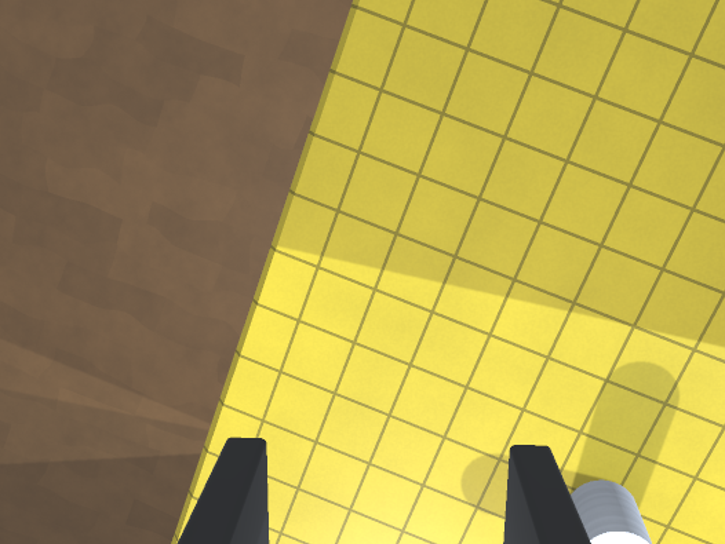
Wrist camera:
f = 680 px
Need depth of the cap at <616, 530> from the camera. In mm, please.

168 mm

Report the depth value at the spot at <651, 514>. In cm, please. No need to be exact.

19 cm

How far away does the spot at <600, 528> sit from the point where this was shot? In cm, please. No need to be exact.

17 cm

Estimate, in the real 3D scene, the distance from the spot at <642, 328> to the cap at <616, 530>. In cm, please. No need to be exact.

5 cm

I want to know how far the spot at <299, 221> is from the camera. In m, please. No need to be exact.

0.18 m

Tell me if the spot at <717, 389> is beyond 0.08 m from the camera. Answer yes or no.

yes

